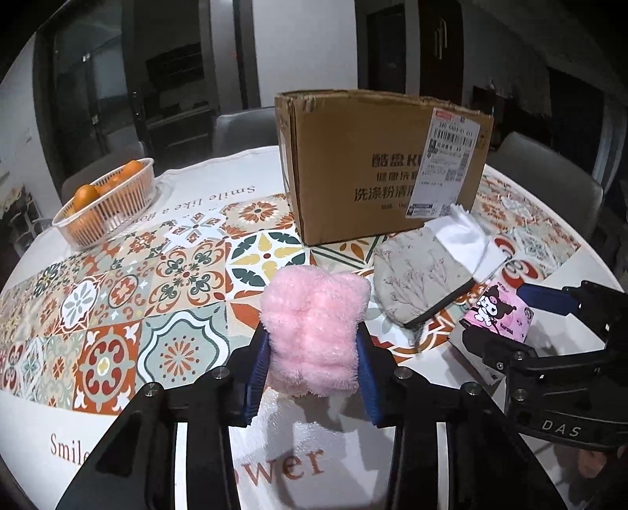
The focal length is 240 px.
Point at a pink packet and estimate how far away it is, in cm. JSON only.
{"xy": [500, 310], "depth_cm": 12.9}
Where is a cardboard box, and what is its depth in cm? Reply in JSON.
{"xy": [352, 147], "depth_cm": 18.1}
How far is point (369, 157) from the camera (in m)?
0.190
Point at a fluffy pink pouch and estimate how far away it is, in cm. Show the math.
Pixel: (313, 310)
Opposite edges: (264, 325), (354, 337)
Apparent size = √((354 - 264)² + (337 - 325)²) = 91 px
Real size ≈ 4.1 cm
Distance = focal length × real size / apparent size = 240 × 4.1 / 91 = 10.8 cm
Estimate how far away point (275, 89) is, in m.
1.053
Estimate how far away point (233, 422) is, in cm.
6.2
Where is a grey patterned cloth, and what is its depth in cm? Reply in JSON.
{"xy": [417, 278], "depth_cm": 19.2}
